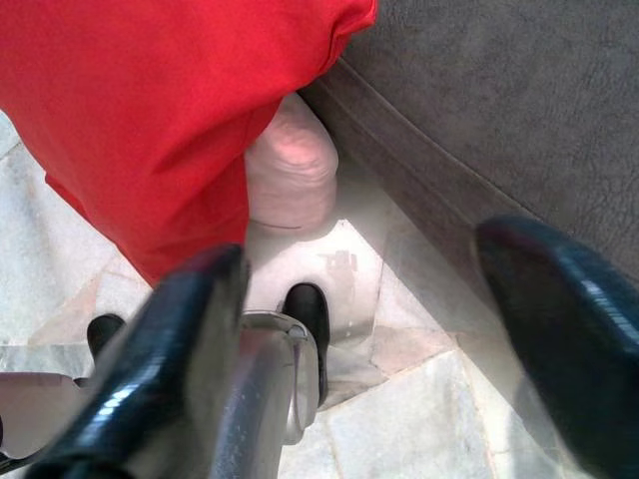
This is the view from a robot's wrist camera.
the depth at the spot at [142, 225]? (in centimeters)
31.0 centimeters.
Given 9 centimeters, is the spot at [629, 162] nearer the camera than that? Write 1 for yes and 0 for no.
0
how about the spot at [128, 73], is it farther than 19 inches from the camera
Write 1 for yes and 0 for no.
0
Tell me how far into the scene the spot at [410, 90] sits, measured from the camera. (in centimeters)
24.8 centimeters.
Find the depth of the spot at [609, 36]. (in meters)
0.202 meters.
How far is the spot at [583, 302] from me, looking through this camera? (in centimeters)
6.4 centimeters.
